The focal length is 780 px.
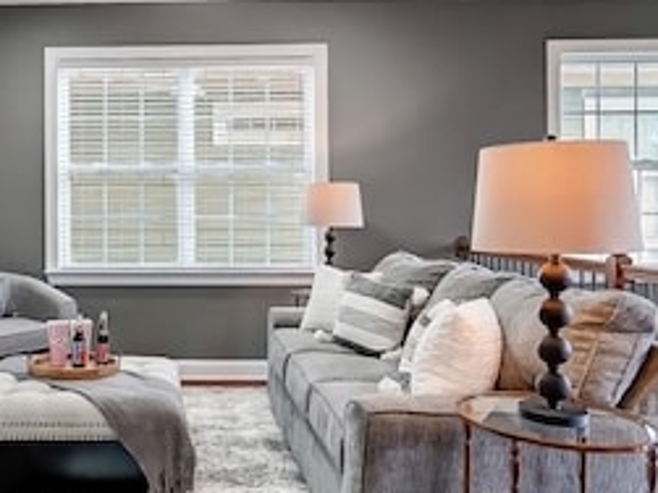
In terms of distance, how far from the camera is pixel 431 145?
5562 mm

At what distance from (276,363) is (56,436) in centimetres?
149

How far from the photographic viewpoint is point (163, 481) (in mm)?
2905

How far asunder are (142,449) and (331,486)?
27.5 inches

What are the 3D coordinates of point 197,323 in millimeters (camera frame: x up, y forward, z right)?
(-531, 5343, -926)

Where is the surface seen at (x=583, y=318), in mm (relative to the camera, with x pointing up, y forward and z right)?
(-210, 2587, 729)

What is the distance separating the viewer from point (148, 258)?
209 inches

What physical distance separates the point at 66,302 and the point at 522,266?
2.85 m

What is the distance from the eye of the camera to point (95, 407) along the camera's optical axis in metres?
2.82

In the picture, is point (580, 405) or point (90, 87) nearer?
point (580, 405)

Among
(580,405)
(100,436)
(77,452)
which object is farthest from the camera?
(77,452)

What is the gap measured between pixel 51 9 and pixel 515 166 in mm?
4003

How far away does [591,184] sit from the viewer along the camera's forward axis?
2111mm

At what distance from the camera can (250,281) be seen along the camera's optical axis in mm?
5396

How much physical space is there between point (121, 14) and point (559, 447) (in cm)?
422

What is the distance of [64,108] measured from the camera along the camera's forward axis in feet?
16.8

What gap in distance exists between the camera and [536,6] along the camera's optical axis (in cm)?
564

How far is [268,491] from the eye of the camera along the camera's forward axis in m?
3.28

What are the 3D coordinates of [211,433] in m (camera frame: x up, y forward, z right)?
(-0.96, 4.04, -0.63)

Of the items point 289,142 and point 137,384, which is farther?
point 289,142

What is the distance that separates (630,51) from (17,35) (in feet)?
13.7

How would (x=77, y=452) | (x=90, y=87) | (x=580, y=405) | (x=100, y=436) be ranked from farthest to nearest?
(x=90, y=87), (x=77, y=452), (x=100, y=436), (x=580, y=405)
